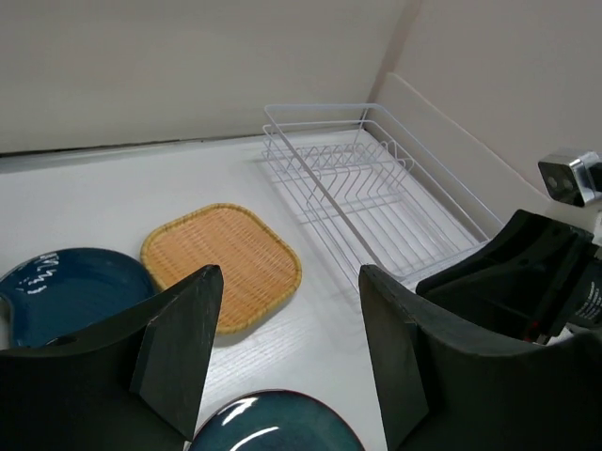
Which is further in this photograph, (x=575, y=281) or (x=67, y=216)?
(x=67, y=216)

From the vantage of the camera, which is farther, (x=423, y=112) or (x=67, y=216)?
(x=423, y=112)

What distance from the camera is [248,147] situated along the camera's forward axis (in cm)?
77.2

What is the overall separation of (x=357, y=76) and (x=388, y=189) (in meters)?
0.302

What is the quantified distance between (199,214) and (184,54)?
0.917 ft

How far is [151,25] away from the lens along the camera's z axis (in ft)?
1.830

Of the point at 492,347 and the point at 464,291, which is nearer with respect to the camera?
the point at 492,347

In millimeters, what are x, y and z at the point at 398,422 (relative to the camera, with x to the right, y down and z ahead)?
(24, 48, 91)

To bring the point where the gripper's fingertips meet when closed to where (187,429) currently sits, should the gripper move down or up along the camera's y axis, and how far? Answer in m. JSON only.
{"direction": "down", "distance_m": 0.041}

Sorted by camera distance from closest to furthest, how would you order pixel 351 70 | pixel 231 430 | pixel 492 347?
pixel 492 347 < pixel 231 430 < pixel 351 70

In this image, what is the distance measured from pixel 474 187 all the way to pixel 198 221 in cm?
61.7

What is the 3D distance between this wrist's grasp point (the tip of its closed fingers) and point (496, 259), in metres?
0.233

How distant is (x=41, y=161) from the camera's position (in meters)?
0.576

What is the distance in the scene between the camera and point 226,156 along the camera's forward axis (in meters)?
0.731

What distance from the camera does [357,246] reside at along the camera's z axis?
0.671m

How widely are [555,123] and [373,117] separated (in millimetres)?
448

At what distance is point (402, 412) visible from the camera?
8.8 centimetres

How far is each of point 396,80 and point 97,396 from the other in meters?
0.994

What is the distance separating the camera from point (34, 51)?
495 millimetres

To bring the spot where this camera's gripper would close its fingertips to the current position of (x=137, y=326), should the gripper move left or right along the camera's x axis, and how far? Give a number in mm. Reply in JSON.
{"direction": "left", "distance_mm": 32}

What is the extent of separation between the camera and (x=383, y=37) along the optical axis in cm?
86.1

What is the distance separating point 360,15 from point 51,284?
75.4 centimetres

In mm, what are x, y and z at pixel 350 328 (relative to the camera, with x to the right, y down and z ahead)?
(69, 144, 544)

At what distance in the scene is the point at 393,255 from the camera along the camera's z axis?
2.252ft

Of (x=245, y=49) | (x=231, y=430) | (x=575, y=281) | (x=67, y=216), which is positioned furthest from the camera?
(x=245, y=49)

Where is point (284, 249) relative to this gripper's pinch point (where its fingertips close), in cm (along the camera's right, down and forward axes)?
(-2.5, 1.3, 43.9)

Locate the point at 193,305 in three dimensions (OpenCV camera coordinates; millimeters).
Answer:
(-33, 23, 110)
